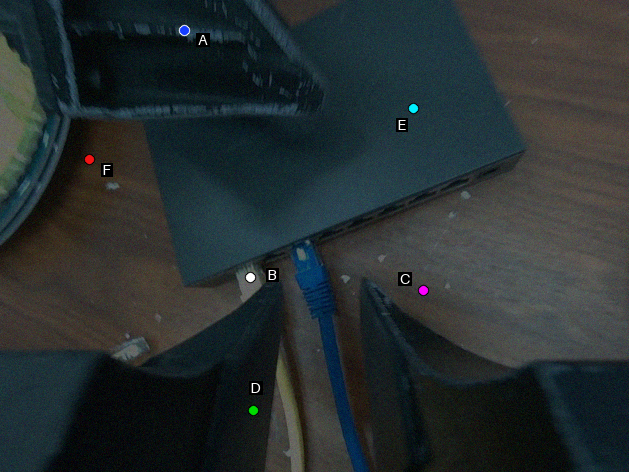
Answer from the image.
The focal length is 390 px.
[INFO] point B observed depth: 18.1 centimetres
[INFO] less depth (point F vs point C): point C
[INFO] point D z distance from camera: 9.2 centimetres
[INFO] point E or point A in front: point A
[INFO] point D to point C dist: 10.6 centimetres
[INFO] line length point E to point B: 10.4 centimetres
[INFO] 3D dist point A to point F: 16.5 centimetres
